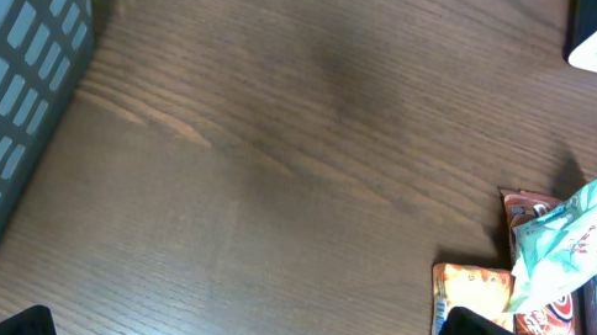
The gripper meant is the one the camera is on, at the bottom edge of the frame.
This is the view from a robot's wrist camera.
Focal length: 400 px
| the pale green packet left-right relation to gripper | Right. |
